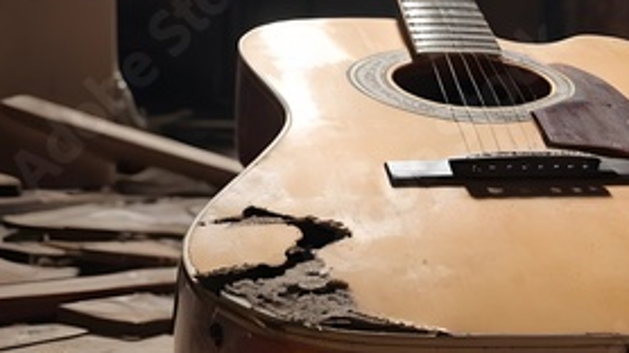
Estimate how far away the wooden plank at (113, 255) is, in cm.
292.7
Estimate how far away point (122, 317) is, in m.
2.377
